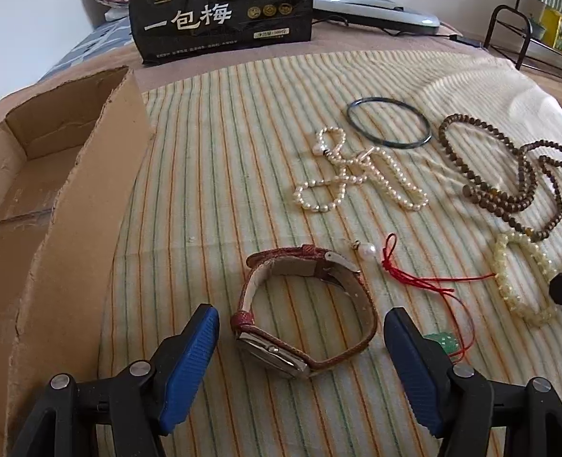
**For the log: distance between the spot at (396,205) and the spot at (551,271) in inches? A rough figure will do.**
5 inches

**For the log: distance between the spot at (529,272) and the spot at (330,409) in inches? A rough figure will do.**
6 inches

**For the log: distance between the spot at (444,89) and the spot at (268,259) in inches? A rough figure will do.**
10 inches

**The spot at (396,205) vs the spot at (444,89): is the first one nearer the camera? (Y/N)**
Y

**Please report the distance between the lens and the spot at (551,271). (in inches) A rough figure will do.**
5 inches

